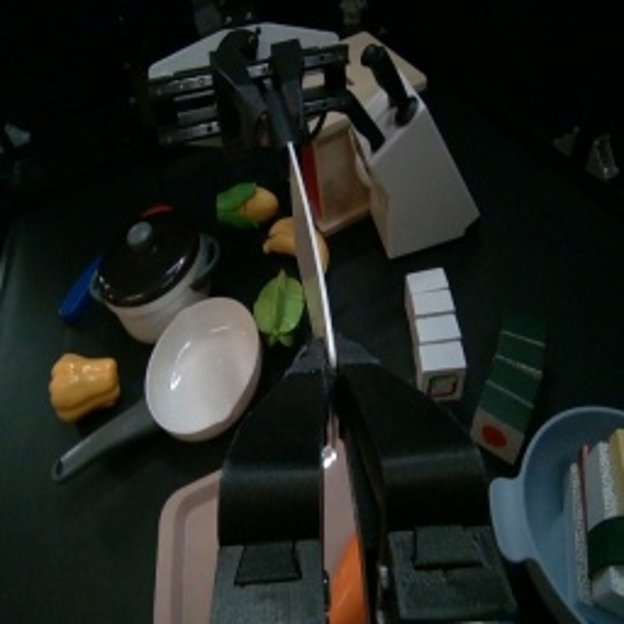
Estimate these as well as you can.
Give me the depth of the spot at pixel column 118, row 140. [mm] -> Maybe 747 millimeters.
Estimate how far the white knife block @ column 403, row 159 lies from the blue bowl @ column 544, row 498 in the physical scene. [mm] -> It comes to 268 millimeters.
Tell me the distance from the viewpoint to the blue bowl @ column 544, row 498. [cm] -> Depth: 27.6 centimeters.
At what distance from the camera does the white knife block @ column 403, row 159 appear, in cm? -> Approximately 40.6 centimeters.
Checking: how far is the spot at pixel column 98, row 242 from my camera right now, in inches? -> The depth is 22.6 inches.
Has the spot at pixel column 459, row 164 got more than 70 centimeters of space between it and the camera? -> no
